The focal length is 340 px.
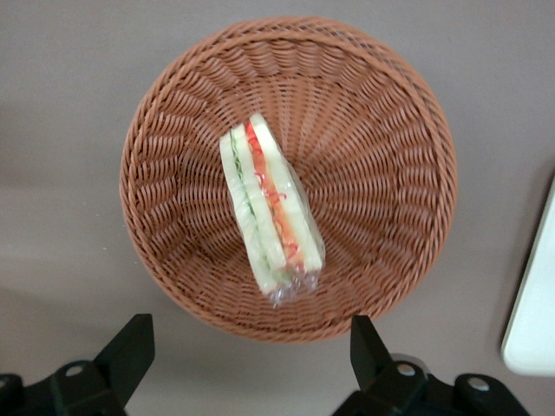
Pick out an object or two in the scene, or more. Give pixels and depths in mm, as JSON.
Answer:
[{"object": "round reddish-brown wicker basket", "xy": [390, 173], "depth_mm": 327}]

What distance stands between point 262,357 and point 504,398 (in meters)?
0.353

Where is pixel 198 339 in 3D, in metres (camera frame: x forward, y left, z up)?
(0.402, 0.098, -0.152)

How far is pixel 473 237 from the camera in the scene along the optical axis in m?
0.361

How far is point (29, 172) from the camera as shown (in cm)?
34.2

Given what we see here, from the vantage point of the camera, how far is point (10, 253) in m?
0.369

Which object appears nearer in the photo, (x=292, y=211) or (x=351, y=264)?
(x=292, y=211)

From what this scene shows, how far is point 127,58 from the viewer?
309 mm

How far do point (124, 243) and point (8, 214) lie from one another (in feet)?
0.406

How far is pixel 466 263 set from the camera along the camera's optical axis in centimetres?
37.0

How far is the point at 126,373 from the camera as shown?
0.398ft

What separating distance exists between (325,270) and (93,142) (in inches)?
10.62

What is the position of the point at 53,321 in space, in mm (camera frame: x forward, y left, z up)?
(395, 268, -130)

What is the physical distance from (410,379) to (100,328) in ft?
1.319

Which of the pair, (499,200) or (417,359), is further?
(417,359)

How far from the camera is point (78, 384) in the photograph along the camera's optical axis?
98 millimetres

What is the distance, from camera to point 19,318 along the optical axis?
39.4 cm

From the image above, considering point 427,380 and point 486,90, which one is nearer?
point 427,380
